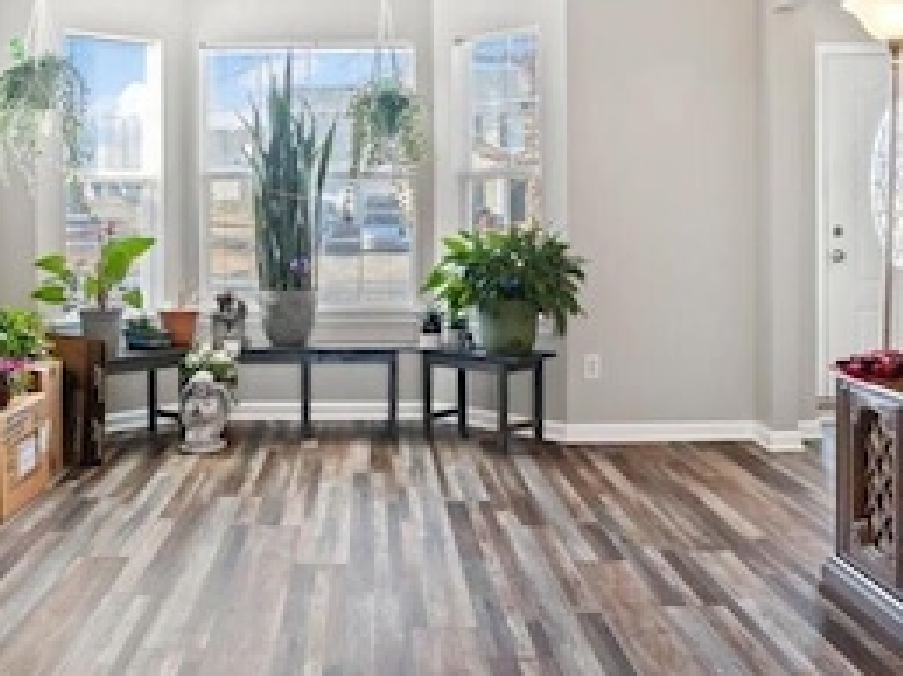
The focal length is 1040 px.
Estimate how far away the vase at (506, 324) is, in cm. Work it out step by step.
Edge pixels: (471, 322), (541, 322)
Physical span ≈ 35.3 cm
Apparent span = 541 - 471 = 70 px
Distance = focal length * physical span / apparent span = 1040 * 35.3 / 70 = 524.5 cm
